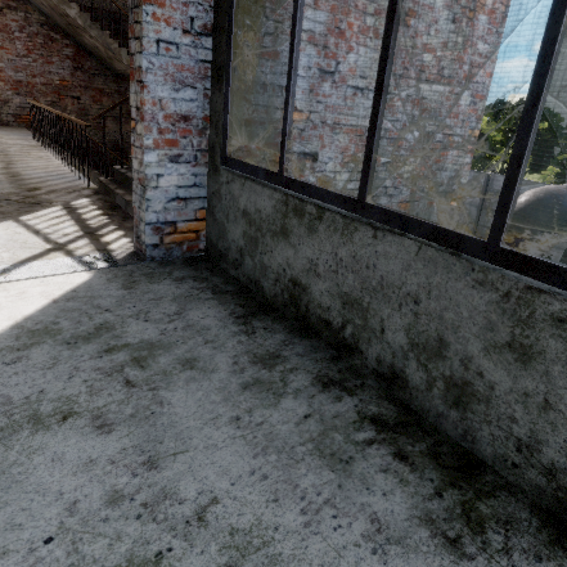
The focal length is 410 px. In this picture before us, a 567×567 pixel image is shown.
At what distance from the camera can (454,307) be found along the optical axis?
1749 mm

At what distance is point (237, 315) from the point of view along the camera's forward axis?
2.72m

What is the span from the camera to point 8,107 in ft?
34.5

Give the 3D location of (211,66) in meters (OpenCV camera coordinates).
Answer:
(-0.55, -1.66, 3.02)

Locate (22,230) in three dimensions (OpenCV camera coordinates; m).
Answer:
(-2.33, -0.49, 3.73)

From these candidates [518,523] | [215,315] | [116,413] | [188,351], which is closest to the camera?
[518,523]

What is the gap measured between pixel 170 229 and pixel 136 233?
30 centimetres

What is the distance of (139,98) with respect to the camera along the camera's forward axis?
2.91m

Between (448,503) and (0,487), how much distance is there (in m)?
1.58

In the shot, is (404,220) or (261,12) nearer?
(404,220)

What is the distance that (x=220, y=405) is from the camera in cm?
195

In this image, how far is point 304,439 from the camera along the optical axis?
1.81 metres

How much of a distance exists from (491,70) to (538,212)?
2.03m

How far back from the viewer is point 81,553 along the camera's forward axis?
1325 millimetres

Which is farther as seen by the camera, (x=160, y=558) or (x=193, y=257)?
(x=193, y=257)

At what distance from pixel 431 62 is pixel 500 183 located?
62.2 feet

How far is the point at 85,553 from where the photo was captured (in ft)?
4.35

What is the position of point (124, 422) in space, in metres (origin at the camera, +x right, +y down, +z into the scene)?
(-0.67, 0.57, 1.81)

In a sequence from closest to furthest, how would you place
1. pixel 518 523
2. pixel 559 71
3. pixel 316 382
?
pixel 518 523 → pixel 316 382 → pixel 559 71

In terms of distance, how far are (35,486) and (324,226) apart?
170cm

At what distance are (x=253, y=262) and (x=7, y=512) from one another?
1.94 metres

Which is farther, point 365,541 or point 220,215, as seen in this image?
point 220,215

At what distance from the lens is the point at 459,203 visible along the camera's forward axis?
5843mm
